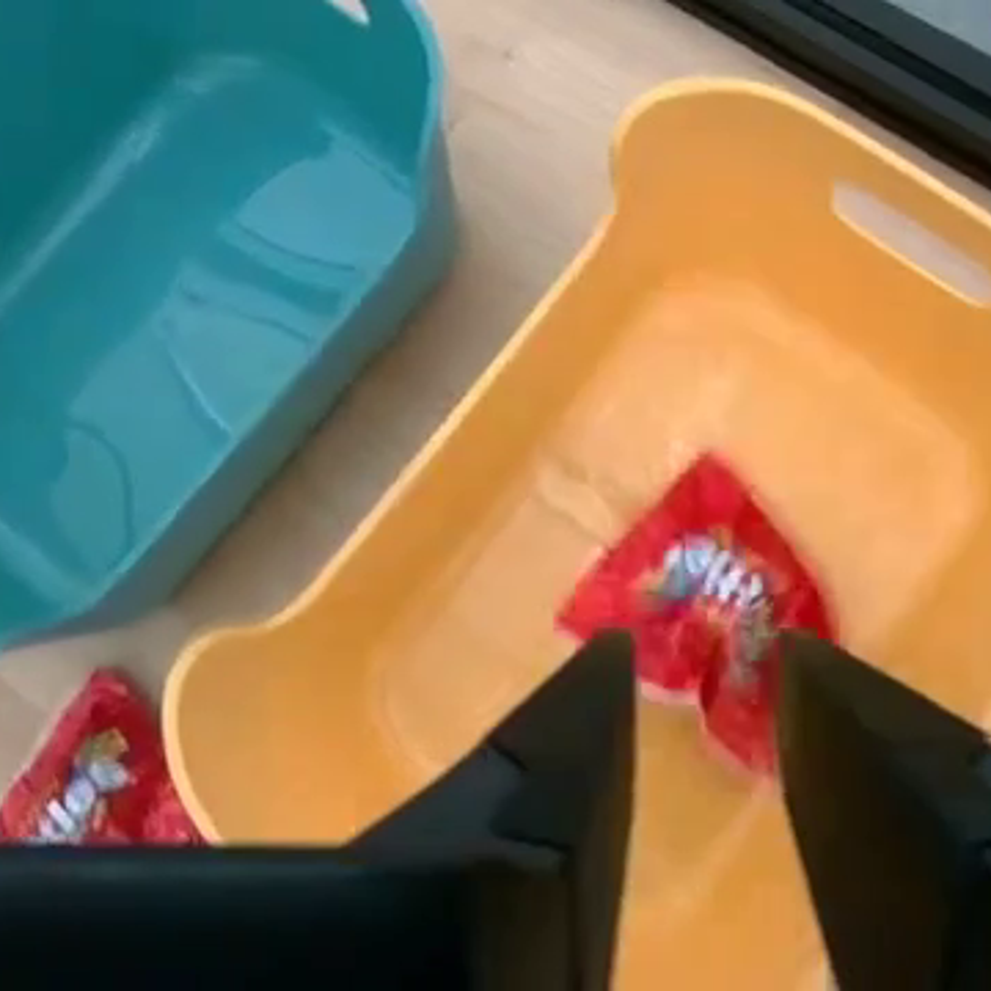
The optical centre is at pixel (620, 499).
Question: From the gripper's fingertips, what is the position of the red candy packet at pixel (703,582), in inches? Axes: x right, y down, z forward.
Answer: (0.5, 0.1, 5.1)

